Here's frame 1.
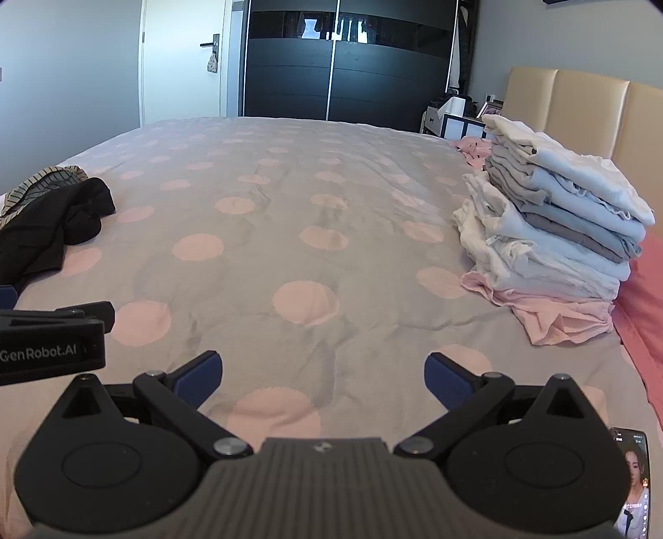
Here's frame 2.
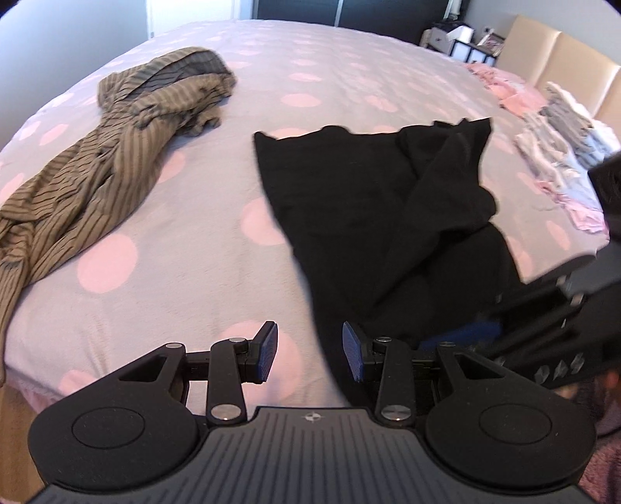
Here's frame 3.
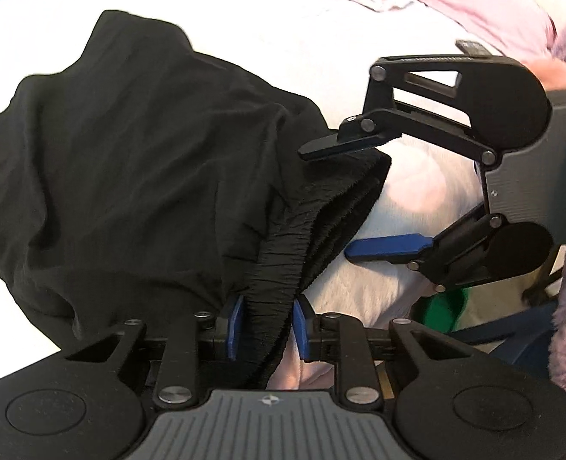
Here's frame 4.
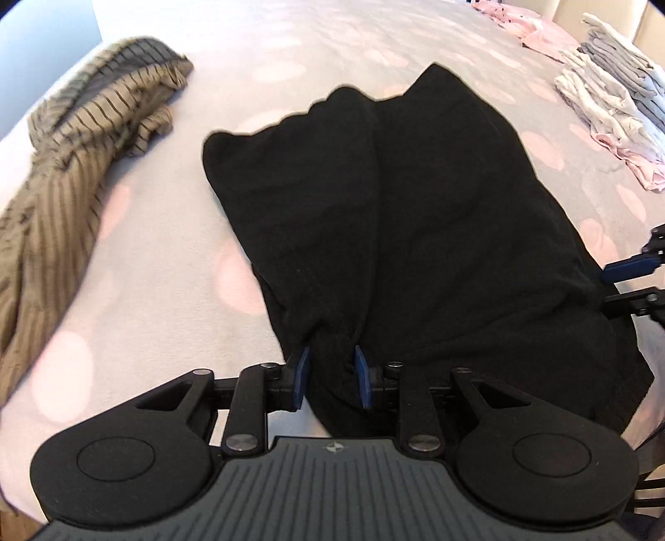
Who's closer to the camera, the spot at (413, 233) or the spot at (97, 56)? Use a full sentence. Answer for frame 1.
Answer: Of the spot at (97, 56) and the spot at (413, 233), the one nearer the lens is the spot at (413, 233).
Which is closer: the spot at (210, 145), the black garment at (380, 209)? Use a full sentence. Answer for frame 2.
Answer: Checking the spot at (210, 145) against the black garment at (380, 209), the one with less depth is the black garment at (380, 209).
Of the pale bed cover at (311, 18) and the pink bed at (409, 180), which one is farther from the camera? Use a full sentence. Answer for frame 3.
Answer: Seen from the camera, of the pink bed at (409, 180) and the pale bed cover at (311, 18) the further one is the pale bed cover.
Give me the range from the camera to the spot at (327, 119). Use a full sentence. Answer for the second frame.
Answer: The spot at (327, 119) lies at roughly 0.446 m from the camera.
